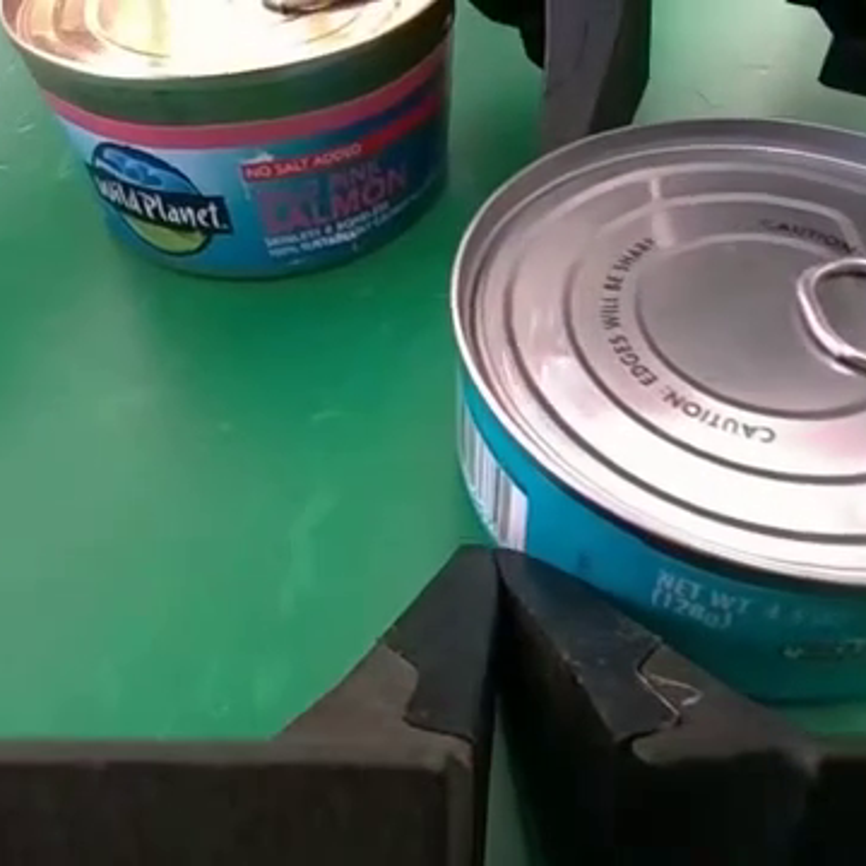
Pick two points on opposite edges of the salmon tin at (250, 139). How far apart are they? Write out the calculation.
True span ≈ 6.9 cm
Edge pixels: (70, 139), (446, 139)
Span in the image = 446 - 70 = 376 px
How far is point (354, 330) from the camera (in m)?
0.143
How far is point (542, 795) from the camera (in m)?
0.082
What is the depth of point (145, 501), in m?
0.122
